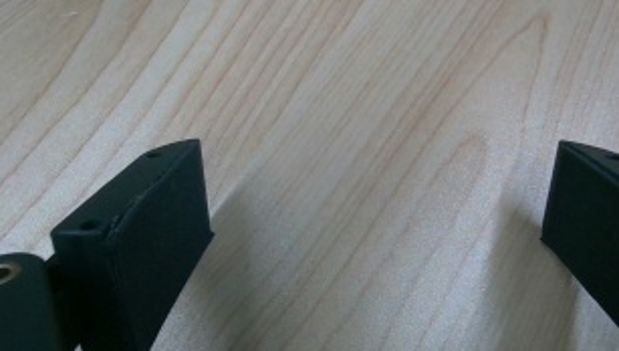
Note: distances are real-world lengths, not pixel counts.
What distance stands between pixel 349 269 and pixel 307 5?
0.265 ft

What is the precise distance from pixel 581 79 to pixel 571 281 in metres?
0.057

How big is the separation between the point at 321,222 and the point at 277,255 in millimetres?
13

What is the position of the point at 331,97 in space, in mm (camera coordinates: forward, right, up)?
(118, 6, 21)

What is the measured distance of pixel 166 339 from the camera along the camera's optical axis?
9.5cm

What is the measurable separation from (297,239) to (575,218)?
2.29 inches

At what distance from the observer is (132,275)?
6.2 centimetres

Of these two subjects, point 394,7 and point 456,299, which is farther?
point 394,7

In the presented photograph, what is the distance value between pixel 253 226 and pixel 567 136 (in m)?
0.083

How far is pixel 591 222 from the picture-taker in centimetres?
7.6

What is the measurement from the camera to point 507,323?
3.58 inches

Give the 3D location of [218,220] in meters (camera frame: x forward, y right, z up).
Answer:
(0.105, -0.021, -0.011)

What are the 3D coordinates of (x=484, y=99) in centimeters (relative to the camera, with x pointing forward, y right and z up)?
(11.4, 4.7, 2.0)

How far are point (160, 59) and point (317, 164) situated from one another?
2.20 inches

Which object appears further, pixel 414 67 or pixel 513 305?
pixel 414 67

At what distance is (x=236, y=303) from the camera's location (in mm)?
97

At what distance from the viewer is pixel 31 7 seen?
0.138 metres

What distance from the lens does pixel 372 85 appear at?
0.118 m

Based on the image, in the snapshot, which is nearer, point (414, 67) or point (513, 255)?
point (513, 255)

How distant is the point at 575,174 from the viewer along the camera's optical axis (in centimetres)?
7.9

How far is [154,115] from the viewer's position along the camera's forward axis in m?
0.119
